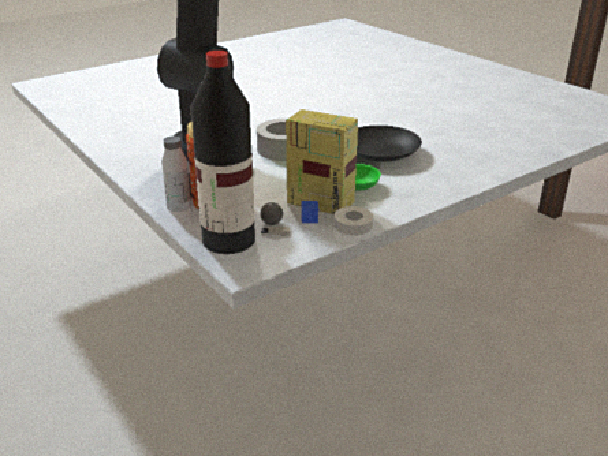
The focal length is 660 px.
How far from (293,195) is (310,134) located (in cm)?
12.9

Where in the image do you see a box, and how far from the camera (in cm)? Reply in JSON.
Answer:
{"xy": [321, 159], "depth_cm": 111.7}

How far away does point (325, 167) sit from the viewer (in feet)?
3.678

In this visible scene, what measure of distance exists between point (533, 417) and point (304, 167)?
872 mm

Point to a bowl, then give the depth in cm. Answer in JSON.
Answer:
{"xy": [385, 142], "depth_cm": 141.5}

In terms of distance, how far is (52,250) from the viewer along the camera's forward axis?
2166 mm

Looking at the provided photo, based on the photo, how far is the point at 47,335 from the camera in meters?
1.798

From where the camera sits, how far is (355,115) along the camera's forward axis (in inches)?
61.64

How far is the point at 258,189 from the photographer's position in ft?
4.079

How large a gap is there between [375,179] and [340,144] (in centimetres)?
18.6

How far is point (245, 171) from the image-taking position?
0.994 m

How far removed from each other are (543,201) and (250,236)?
159.7cm

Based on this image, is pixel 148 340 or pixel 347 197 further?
pixel 148 340

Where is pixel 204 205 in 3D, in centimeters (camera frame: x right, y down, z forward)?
(-15.5, -3.6, 101.9)

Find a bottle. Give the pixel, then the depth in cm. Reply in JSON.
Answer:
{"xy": [223, 160], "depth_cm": 96.6}

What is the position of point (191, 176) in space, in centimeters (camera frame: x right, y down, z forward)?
(-19.5, -9.0, 114.2)

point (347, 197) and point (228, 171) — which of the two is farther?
point (347, 197)

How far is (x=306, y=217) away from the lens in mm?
1128

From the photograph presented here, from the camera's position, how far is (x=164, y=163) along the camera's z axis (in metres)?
1.125
